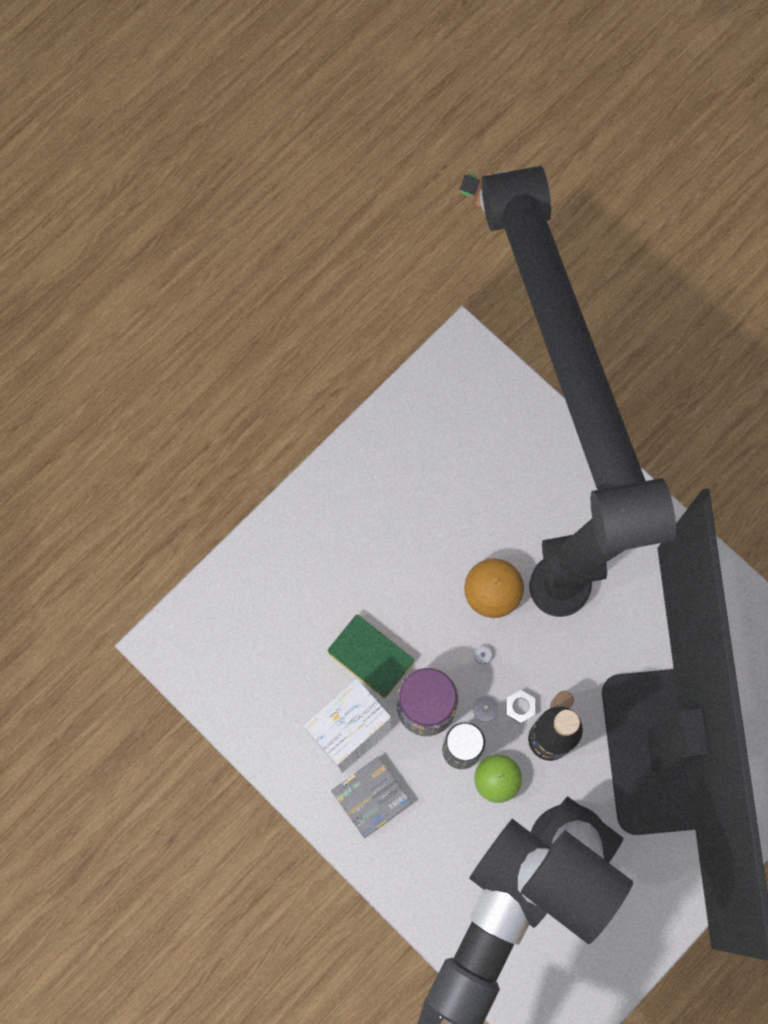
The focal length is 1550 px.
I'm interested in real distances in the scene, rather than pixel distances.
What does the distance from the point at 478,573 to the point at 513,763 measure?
261 mm

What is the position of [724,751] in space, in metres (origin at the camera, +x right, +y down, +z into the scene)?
(0.390, 0.274, 1.777)

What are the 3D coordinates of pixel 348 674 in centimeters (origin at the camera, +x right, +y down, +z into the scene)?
(-5.0, 22.7, 216.8)

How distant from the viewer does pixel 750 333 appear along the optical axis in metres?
2.927

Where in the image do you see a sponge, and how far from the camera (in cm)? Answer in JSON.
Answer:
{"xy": [370, 656], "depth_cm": 214.4}

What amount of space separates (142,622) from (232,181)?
45.08 inches

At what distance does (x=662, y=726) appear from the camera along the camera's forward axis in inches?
79.18

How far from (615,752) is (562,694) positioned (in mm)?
124

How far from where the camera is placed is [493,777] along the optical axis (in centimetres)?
207.4

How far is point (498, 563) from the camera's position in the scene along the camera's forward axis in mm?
2135

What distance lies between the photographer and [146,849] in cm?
271.7

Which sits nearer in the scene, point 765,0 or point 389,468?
point 389,468

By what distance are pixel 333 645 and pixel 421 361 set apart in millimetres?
442

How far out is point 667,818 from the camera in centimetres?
210.8

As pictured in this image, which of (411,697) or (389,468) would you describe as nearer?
(411,697)

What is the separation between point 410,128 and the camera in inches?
119.36

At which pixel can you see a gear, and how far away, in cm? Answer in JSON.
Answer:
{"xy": [491, 706], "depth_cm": 214.6}

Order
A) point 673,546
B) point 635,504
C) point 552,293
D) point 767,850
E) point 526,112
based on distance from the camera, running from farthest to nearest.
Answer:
point 526,112, point 767,850, point 673,546, point 552,293, point 635,504

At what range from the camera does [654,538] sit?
154.1 centimetres
